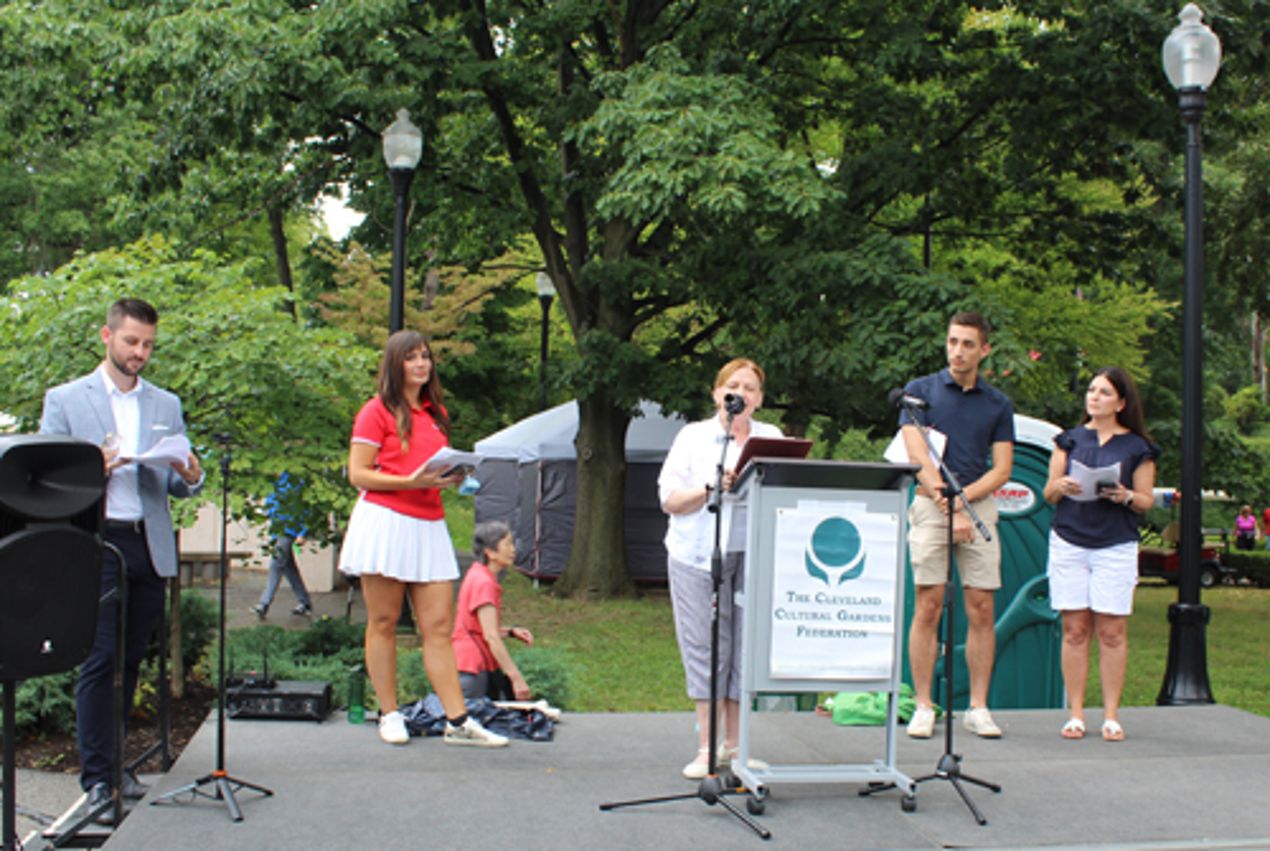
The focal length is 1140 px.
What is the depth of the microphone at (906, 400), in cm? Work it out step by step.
Edge pixels: (890, 391), (927, 409)
Physical size parallel to the image plane ≈ 18.3 cm
Size in pixels = √((927 − 890)² + (409 − 391)²) = 41 px
Distance from the camera = focal length × physical size ÷ size in pixels = 1140 × 18.3 ÷ 41 = 508.8 cm
